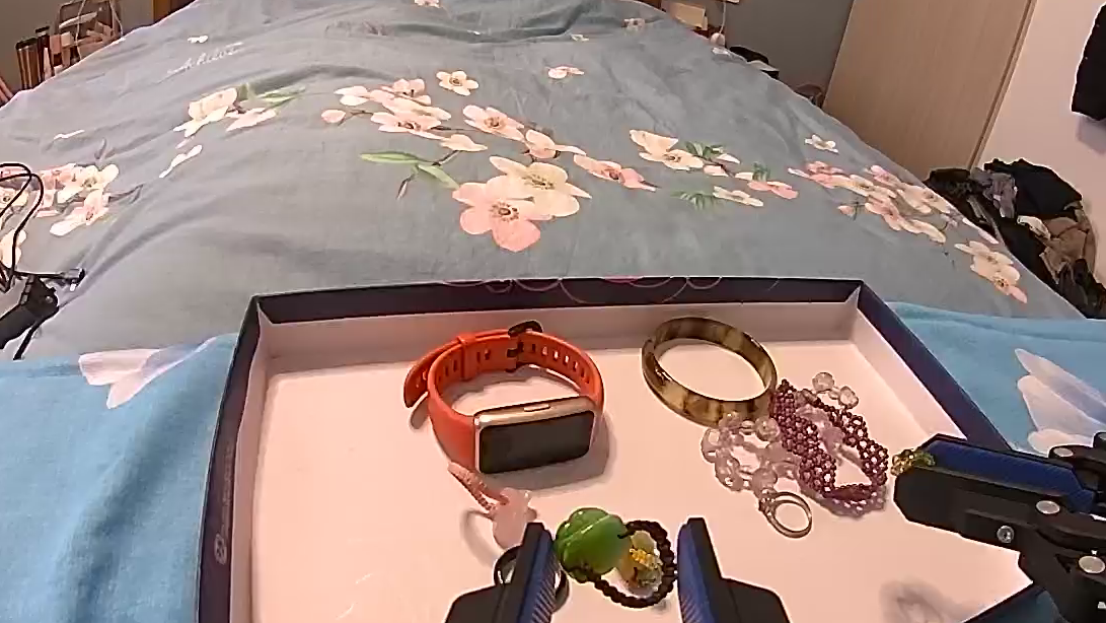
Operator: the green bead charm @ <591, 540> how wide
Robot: roughly 1.4 centimetres
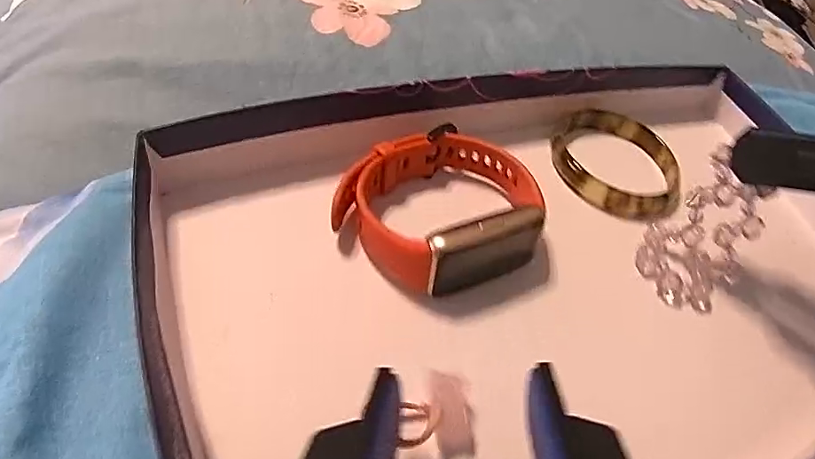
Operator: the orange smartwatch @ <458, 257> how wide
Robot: roughly 6.5 centimetres
